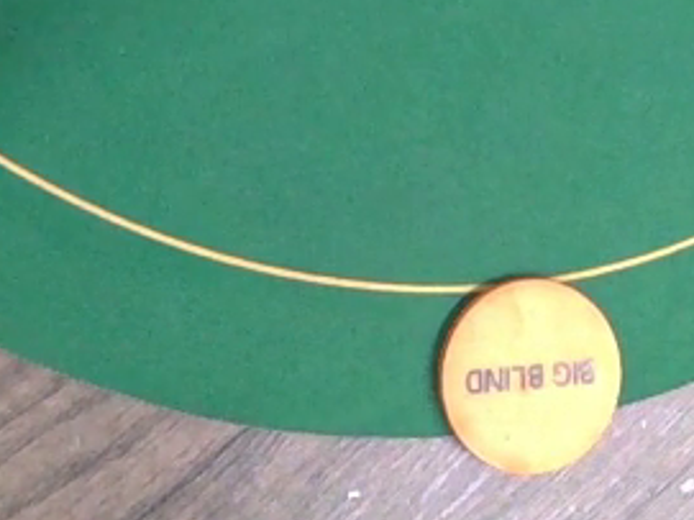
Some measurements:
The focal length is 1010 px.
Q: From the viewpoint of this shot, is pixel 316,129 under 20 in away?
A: yes
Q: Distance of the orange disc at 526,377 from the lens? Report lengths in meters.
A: 0.256 m from the camera.
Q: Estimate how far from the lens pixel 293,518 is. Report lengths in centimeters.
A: About 25.1 cm.
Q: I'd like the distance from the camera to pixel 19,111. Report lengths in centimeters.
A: Maybe 22.6 cm.
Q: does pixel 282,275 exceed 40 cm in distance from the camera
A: no
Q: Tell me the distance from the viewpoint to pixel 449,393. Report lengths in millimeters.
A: Maybe 252 mm.
